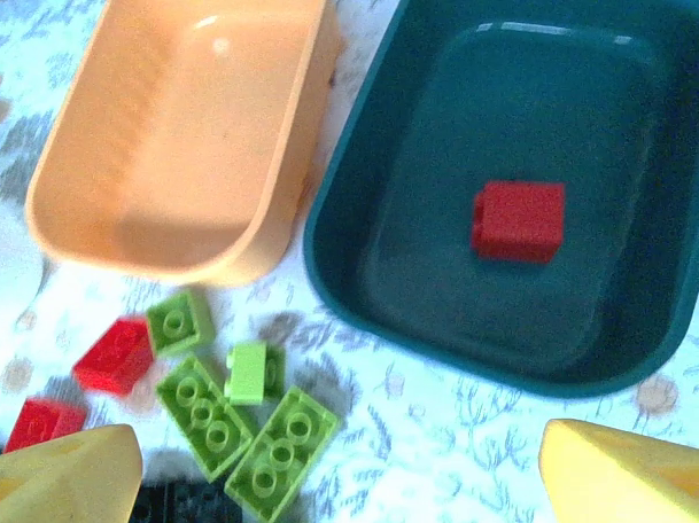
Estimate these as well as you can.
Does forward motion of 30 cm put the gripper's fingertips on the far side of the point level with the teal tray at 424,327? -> yes
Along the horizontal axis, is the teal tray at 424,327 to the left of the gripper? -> no
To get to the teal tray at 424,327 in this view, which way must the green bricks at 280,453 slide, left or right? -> right
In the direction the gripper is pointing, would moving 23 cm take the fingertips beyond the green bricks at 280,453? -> yes
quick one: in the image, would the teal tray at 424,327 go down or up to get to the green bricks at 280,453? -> down
